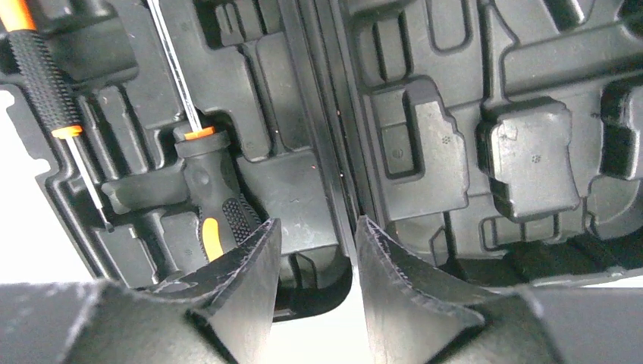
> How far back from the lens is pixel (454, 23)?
5.3 inches
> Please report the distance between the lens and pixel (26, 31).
5.7 inches
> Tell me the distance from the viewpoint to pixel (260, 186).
6.1 inches
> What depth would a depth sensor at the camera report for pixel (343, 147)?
5.8 inches
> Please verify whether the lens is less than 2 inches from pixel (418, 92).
No
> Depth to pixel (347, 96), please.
5.5 inches
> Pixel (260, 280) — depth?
3.5 inches
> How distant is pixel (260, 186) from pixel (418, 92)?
3.2 inches
